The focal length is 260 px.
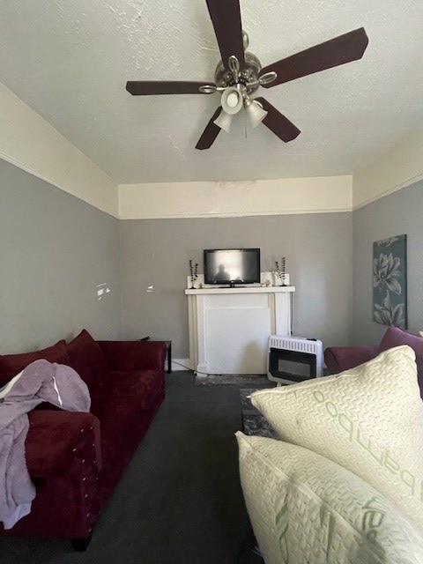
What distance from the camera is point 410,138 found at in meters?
2.46

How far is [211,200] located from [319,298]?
2005mm

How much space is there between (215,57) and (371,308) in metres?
3.00

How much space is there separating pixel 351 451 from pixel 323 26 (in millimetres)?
1920

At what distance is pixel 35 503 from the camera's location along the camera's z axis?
1202mm

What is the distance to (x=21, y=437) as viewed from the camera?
115 cm

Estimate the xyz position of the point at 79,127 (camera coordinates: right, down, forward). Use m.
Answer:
(-1.14, -1.34, 2.22)

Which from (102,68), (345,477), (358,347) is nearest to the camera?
(345,477)

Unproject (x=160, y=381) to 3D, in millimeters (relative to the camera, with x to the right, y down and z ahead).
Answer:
(-500, 978, 2537)

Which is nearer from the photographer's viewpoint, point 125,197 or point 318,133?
point 318,133

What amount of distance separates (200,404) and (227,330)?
3.47 feet

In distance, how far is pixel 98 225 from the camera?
10.0 ft

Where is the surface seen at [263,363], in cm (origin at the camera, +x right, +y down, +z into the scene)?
(68, 108, 341)

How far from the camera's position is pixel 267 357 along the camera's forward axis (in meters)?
3.35

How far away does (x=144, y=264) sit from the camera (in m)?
3.64

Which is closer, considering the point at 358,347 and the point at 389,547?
the point at 389,547

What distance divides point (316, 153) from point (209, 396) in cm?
290

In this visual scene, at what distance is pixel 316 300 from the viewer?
140 inches

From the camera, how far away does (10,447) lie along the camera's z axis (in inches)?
42.9

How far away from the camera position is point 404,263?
253cm

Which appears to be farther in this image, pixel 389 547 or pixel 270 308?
pixel 270 308

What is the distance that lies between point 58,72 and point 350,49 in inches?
66.7

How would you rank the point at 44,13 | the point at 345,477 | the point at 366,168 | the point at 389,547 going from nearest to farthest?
the point at 389,547 < the point at 345,477 < the point at 44,13 < the point at 366,168
